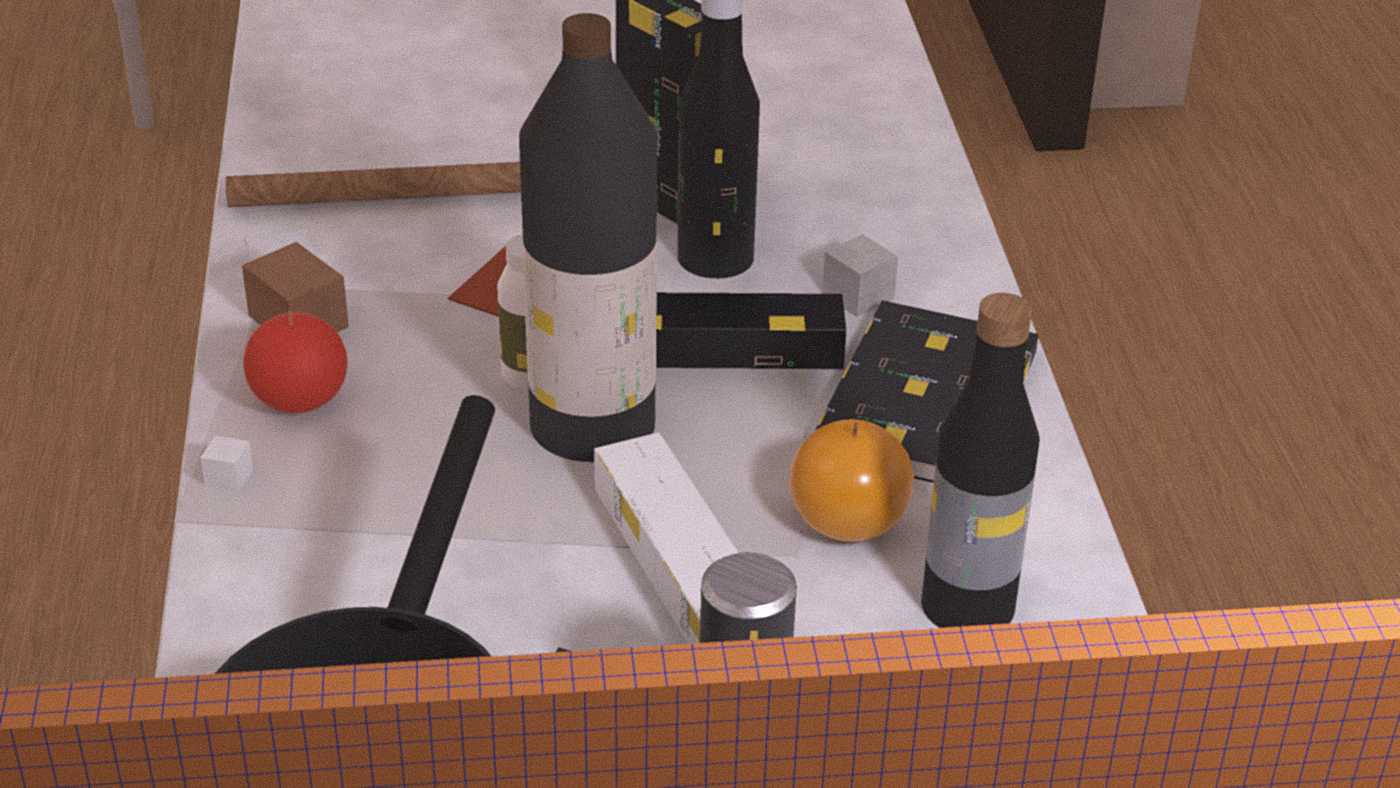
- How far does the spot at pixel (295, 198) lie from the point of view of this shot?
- 1.73 m
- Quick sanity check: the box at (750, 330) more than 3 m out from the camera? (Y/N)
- N
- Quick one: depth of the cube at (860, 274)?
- 1.61 m
